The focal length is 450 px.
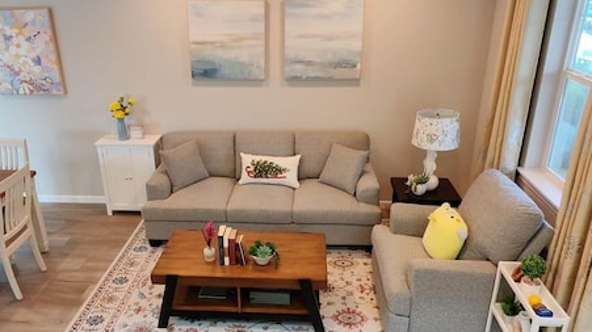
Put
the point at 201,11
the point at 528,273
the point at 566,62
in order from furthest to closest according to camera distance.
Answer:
the point at 201,11 > the point at 566,62 > the point at 528,273

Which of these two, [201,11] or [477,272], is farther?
[201,11]

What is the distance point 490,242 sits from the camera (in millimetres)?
2777

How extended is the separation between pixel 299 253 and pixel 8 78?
136 inches

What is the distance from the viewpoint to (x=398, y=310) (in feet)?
8.92

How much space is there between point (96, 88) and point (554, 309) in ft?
13.6

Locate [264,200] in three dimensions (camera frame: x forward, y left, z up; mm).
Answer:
(3835, 271, -291)

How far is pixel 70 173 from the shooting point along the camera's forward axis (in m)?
4.70

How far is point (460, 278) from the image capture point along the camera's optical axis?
2671 millimetres

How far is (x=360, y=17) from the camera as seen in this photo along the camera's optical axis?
409 cm

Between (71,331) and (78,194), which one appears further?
(78,194)

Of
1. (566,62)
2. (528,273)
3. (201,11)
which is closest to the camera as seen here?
(528,273)

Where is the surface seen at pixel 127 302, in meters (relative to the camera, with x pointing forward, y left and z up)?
(3.20, 1.22, -0.99)

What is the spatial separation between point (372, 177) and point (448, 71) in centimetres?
125

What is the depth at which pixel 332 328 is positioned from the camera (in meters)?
2.97

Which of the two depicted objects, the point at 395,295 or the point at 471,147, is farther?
the point at 471,147

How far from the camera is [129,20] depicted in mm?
4205

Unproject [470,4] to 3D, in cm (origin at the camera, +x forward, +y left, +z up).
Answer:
(408, -151, 140)

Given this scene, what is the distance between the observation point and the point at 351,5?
4.07 metres

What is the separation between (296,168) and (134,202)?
1.67m

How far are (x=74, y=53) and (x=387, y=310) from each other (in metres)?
3.67

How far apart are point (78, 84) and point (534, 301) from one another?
421 centimetres

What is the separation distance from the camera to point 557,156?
3.47 meters
